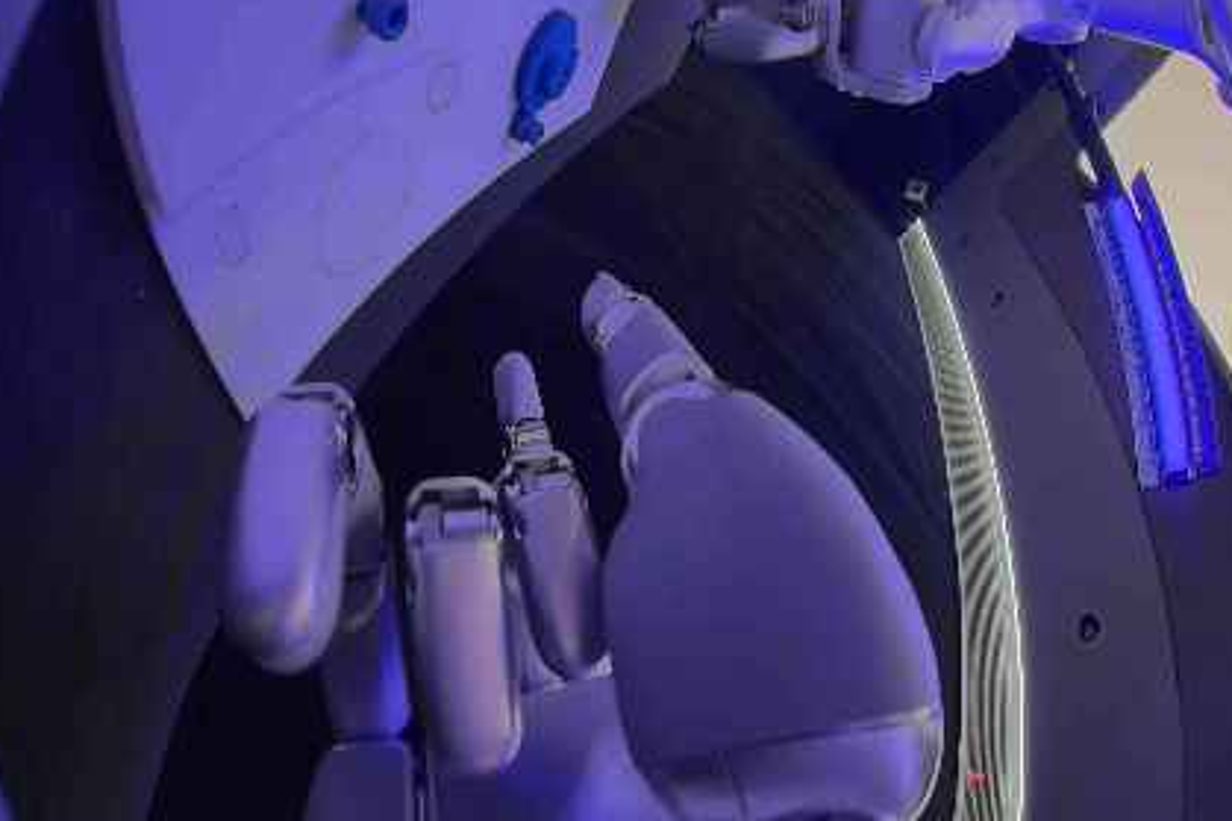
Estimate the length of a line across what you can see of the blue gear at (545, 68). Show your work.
Real size ~ 7.8 cm
Edge pixels: (521, 142), (564, 14)
Size in pixels = sqrt((564 - 521)**2 + (142 - 14)**2) = 135 px
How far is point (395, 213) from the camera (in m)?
0.181
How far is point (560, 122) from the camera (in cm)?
32.7
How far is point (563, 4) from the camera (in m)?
0.197
